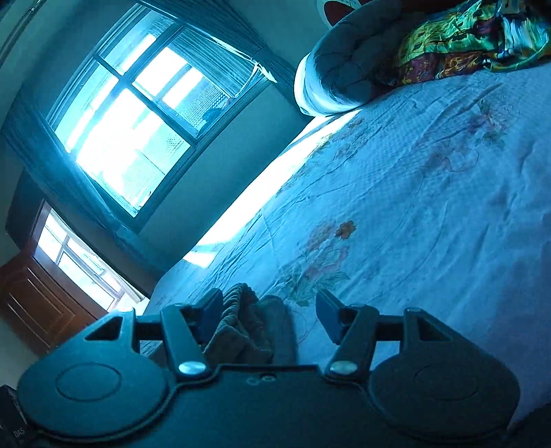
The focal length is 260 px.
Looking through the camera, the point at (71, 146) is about 167 cm away.
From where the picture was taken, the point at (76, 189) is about 158 cm away.
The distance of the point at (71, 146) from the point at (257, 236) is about 221 cm.
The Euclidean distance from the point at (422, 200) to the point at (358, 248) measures 8 cm.
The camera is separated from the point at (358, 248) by 24 cm.
